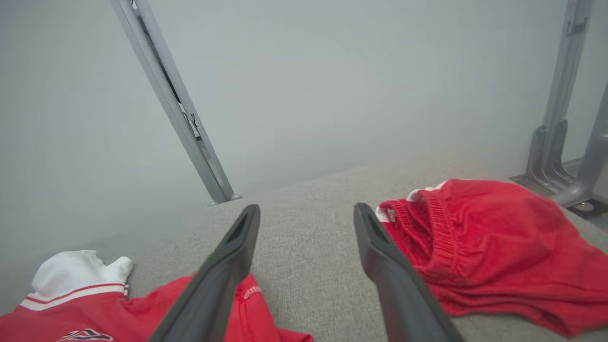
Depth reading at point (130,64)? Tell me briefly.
The z-distance from the camera to point (130,64) is 551 millimetres.

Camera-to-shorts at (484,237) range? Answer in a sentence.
Along the camera's viewing axis, the shorts at (484,237) are 167 millimetres out.

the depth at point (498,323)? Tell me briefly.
Point (498,323) is at a depth of 159 millimetres.

